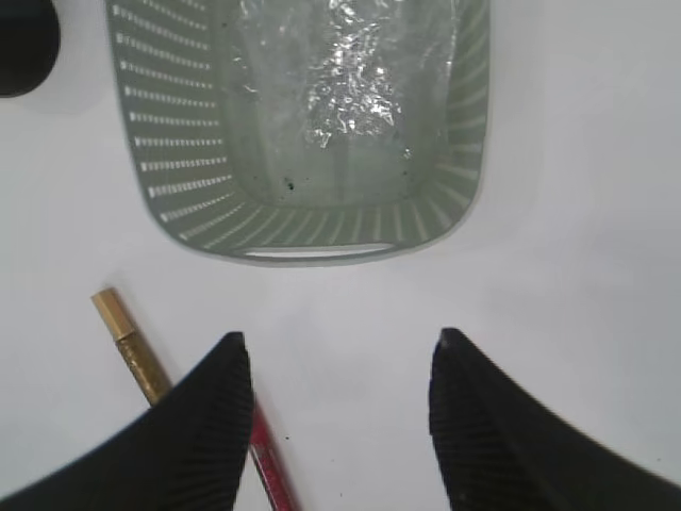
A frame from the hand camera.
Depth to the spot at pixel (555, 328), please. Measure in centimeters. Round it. 31 centimeters.
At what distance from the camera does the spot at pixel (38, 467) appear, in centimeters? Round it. 36 centimeters.
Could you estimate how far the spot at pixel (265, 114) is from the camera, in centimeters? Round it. 30 centimeters.
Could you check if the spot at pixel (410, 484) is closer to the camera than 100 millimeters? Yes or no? No.
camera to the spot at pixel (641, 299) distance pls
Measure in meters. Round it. 0.30 meters.
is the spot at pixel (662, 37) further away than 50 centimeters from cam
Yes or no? No.
